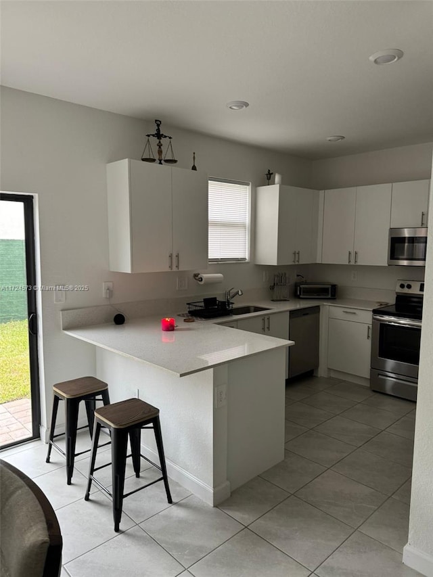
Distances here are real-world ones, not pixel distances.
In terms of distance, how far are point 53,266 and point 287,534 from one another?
2449 millimetres

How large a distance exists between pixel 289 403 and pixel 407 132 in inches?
114

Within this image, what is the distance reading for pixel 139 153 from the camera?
3.65m

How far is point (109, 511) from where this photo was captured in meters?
2.45

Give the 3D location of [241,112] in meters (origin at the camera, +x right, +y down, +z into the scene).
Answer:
(0.20, -1.45, 3.39)

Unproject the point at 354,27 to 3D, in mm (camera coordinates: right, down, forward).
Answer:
(682, -1287, 2033)

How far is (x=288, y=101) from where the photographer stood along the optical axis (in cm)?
312

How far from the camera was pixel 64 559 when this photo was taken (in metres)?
2.06

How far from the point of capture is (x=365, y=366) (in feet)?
14.8

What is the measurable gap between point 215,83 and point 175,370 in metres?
1.90

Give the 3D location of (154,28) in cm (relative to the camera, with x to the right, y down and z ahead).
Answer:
(-31, -130, 206)

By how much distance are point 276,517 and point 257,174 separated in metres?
3.54

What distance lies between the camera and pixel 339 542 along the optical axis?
2.19 meters

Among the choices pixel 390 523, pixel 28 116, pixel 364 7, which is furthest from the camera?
pixel 28 116

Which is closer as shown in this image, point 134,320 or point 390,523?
point 390,523

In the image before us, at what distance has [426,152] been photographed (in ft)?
14.5

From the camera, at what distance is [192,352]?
261 centimetres

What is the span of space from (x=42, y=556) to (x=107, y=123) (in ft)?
10.6

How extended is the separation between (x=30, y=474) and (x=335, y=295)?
3.75 meters

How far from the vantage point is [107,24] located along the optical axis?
2.01 m

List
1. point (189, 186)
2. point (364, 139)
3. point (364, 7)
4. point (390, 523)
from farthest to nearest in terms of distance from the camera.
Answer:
point (364, 139)
point (189, 186)
point (390, 523)
point (364, 7)

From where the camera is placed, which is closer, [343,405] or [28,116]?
[28,116]

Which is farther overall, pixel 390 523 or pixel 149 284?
pixel 149 284
